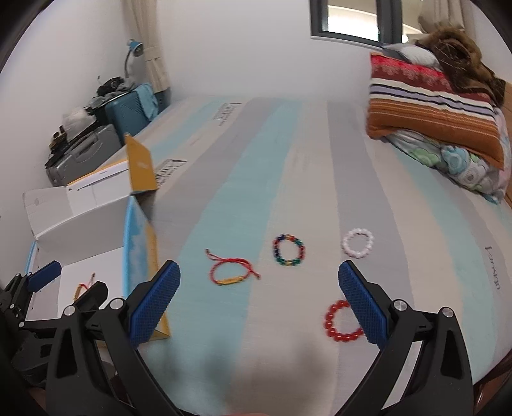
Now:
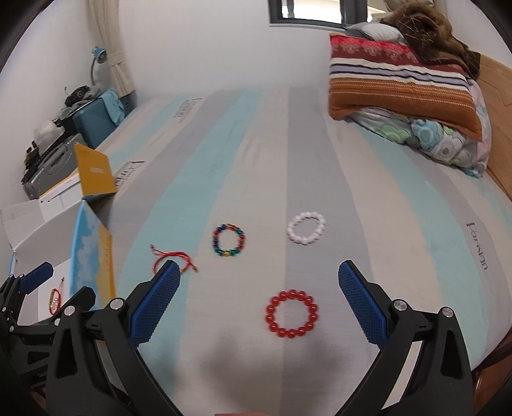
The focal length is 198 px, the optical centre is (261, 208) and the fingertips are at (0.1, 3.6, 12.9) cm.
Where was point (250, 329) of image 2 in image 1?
[310, 334]
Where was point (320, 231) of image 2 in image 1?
[370, 247]
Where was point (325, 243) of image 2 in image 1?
[373, 258]
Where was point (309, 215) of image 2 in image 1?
[360, 231]
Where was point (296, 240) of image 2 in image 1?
[350, 254]
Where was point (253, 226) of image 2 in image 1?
[311, 238]
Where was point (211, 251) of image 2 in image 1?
[273, 260]
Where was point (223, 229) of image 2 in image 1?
[283, 239]
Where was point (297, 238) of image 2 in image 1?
[351, 252]
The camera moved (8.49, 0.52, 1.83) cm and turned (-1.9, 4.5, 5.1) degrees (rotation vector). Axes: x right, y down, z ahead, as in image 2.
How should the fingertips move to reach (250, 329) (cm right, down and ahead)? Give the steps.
Same point in image 1: (310, 334)
Lens distortion: too large to triangulate
Depth ≈ 23.7 cm
Right of the camera ≈ -1.5 cm
Down from the camera ≈ 16.7 cm
From the fingertips = (right, down, depth) - fingertips = (-1.5, 16.7, 23.7) - (0.1, 3.6, 12.9) = (-1.6, 13.1, 10.8) cm
Between the fingers? no
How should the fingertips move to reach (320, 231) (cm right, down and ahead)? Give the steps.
Same point in image 1: (370, 247)
Lens distortion: too large to triangulate
Depth ≈ 33.4 cm
Right of the camera ≈ 10.5 cm
Down from the camera ≈ 4.0 cm
From the fingertips = (right, down, depth) - fingertips = (10.5, 4.0, 33.4) - (0.1, 3.6, 12.9) = (10.4, 0.4, 20.5) cm
Between the fingers? no
